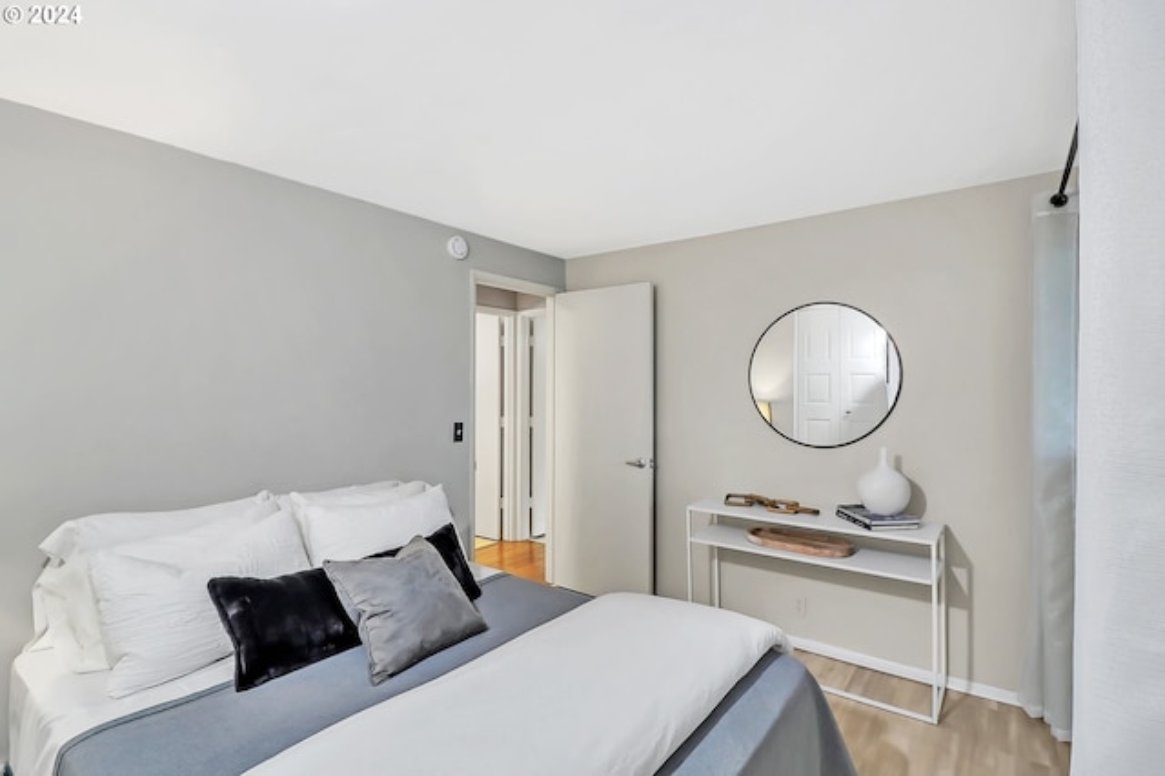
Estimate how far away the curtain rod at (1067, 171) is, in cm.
227.5
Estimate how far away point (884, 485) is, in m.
2.729
